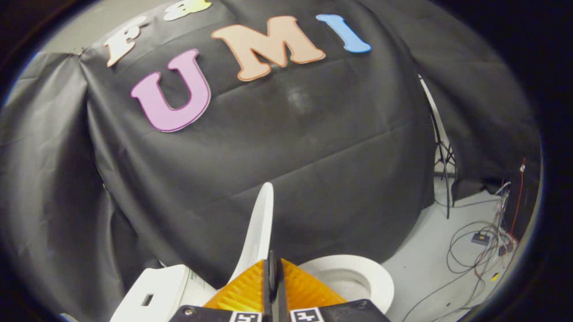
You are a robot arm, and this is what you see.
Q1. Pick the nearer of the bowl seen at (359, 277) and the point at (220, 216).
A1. The bowl seen at (359, 277).

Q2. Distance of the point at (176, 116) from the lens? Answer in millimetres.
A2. 521 mm.

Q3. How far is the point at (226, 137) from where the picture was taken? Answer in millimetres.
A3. 532 mm.

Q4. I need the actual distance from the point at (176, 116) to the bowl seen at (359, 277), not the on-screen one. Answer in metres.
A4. 0.756 m.

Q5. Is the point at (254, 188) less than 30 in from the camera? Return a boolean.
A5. True

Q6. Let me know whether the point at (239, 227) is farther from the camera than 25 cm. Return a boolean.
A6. True

